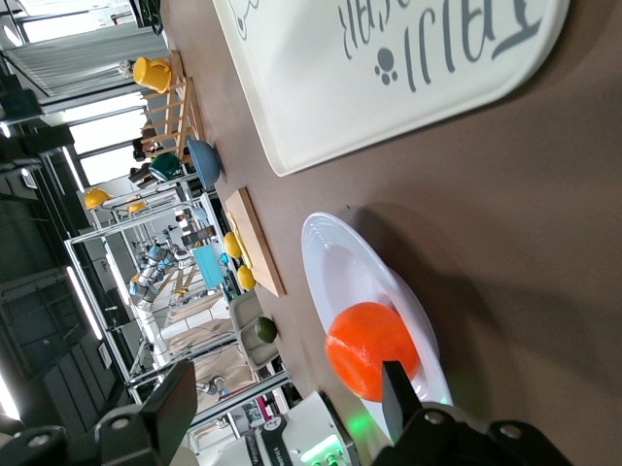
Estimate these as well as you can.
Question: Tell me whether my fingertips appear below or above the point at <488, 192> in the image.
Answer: The fingertips appear below the point at <488, 192> in the image.

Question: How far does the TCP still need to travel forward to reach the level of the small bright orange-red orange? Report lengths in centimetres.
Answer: That'd be 9.2 cm.

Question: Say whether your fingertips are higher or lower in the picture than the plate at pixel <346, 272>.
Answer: The fingertips are lower in the picture.

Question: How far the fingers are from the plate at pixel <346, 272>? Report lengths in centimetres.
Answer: Approximately 18.6 cm.

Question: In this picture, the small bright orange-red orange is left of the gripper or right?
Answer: The small bright orange-red orange? right.

